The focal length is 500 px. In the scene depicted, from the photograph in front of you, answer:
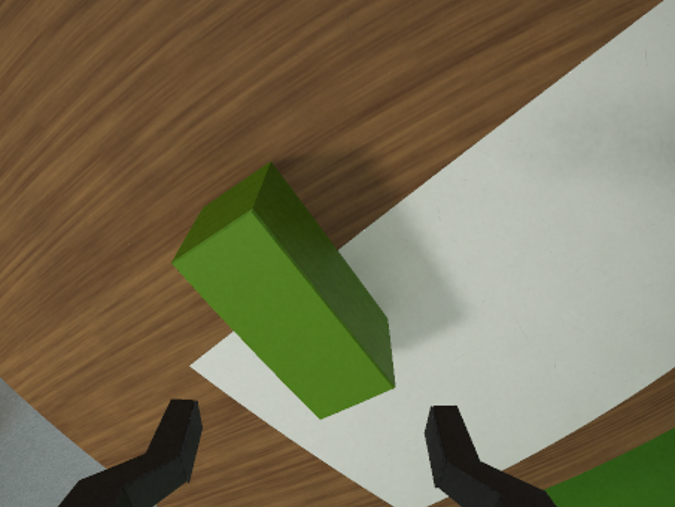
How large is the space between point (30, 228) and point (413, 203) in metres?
0.25

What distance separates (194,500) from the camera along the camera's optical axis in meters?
0.43

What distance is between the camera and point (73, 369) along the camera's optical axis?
348mm

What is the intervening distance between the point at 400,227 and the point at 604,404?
0.25 m

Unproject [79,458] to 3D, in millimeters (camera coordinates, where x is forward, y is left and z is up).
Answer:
(1381, 847, -669)

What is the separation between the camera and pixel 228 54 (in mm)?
238

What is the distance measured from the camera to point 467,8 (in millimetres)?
225

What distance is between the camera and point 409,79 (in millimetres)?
244

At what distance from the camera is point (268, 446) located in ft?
1.26

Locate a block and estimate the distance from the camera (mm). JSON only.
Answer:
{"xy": [289, 294], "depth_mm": 231}

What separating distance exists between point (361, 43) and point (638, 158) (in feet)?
0.58

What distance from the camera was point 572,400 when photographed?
0.36 metres

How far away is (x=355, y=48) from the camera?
23.7cm

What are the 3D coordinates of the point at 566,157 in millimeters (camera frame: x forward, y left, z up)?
(262, -132, 56)
